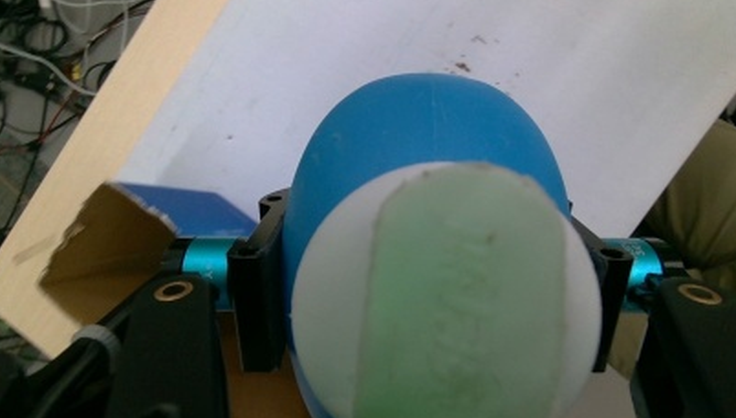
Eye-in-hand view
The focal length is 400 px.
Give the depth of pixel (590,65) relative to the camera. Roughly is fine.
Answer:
16 in.
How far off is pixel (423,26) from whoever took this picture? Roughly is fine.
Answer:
17 in.
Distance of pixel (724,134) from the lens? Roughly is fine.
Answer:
20 in.
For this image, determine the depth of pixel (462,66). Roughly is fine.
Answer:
16 in.
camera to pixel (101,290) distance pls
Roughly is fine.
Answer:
13 in.
